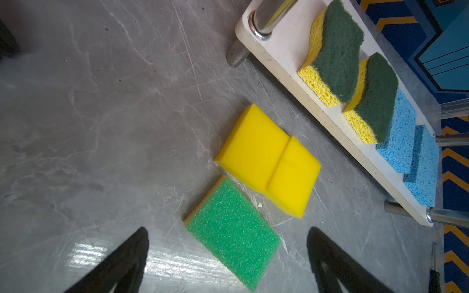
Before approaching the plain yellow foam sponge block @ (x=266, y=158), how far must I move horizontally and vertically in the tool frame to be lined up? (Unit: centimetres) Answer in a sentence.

To center the plain yellow foam sponge block @ (x=266, y=158) on the tool axis, the gripper moves 5.1 centimetres to the right and 2.4 centimetres down.

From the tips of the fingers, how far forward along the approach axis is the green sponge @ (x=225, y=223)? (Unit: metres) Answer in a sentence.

Measured along the approach axis, the fingertips are short of the green sponge @ (x=225, y=223) by 0.070 metres.

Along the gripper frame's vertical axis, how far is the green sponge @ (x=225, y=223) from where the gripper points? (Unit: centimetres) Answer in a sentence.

For the arm to point straight at the green sponge @ (x=225, y=223), its up/down shift in the gripper's own frame is 7.5 centimetres down.

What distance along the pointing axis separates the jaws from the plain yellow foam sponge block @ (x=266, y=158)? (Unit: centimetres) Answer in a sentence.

The gripper's remaining advance to be level with the plain yellow foam sponge block @ (x=266, y=158) is 12.3 centimetres.

